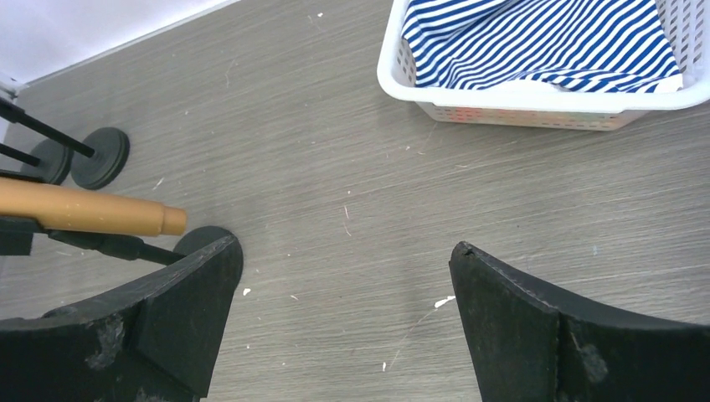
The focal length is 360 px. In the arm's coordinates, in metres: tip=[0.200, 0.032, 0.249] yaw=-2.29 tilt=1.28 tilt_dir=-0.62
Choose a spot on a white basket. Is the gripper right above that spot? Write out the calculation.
White basket: at (513, 104)
Spot straight below the gripper: (427, 309)
Error right in the image ≈ 0.098 m
Error up in the image ≈ 0.147 m
Image right, in the arm's axes = (cos(yaw), sin(yaw)) = (cos(-2.29), sin(-2.29)) = (-0.659, -0.752)
Image up, in the arm's axes = (-sin(yaw), cos(yaw)) = (0.752, -0.659)
Move = error right × image right + error up × image up = 0.098 × (-0.659, -0.752) + 0.147 × (0.752, -0.659) = (0.046, -0.171) m
Target = tip + move = (0.200, 0.032) + (0.046, -0.171) = (0.246, -0.139) m
Distance to move = √(0.046² + (-0.171)²) = 0.177 m
Lined up (within 0.02 m)? 0.177 ≥ 0.02, so no
